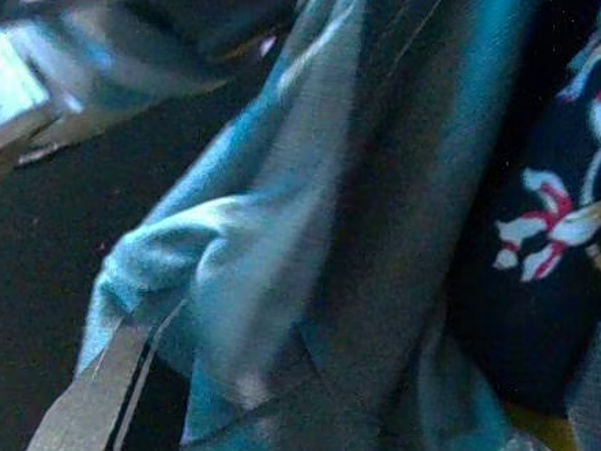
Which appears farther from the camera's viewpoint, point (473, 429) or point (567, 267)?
point (473, 429)

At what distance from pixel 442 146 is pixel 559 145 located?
17 mm

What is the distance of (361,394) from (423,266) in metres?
0.026

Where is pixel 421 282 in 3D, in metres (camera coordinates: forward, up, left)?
(0.091, -0.009, -0.020)

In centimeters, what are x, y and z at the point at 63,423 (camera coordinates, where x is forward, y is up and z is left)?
(7.4, -2.6, 3.1)

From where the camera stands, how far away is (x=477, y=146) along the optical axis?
0.270 ft

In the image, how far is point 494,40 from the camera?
0.239 ft

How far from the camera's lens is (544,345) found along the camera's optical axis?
0.300 feet

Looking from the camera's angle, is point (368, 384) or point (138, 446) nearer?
point (138, 446)

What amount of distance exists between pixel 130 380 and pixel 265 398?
0.93 inches

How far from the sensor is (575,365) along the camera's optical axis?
0.092 meters

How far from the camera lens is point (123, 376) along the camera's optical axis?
0.078 m

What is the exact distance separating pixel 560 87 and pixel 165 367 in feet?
0.238

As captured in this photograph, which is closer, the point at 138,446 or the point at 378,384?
the point at 138,446

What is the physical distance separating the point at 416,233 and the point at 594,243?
1.09 inches

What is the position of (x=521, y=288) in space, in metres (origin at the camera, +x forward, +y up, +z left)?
(0.090, -0.010, -0.037)

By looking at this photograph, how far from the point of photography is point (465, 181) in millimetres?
84

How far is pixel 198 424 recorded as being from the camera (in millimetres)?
91

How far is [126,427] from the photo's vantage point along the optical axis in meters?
0.072

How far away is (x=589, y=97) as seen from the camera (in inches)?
3.03
